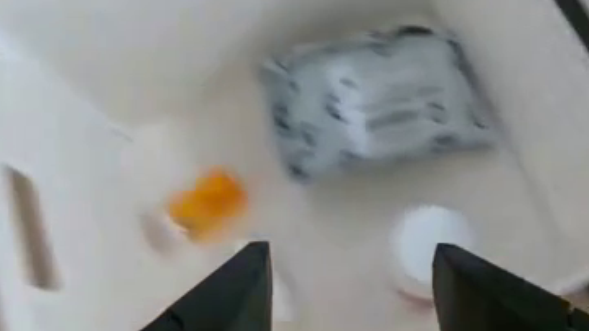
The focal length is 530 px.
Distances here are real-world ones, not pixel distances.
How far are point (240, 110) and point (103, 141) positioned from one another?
0.131 metres

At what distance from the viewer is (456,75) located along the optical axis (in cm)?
45.9

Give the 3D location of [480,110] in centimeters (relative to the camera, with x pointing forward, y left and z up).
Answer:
(46.7, -16.6, 4.9)

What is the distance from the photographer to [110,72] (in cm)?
44.1

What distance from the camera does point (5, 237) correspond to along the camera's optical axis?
11.89 inches

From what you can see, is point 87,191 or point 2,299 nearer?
point 2,299

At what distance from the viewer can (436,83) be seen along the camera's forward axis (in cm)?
45.1

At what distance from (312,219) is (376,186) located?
65 mm

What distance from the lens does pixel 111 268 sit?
409 mm

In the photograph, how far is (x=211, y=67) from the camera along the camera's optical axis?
0.490m

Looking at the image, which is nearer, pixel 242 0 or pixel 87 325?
pixel 87 325

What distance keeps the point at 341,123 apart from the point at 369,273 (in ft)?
0.444

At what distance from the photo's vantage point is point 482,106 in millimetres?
478

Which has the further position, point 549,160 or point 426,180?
point 426,180

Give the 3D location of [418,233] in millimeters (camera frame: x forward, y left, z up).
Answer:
(339, -80, -44)

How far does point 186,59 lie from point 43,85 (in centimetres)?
11.9

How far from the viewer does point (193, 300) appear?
0.079 meters

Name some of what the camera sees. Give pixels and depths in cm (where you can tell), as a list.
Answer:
- bottle (433, 245)
- packet (380, 98): 43.7 cm
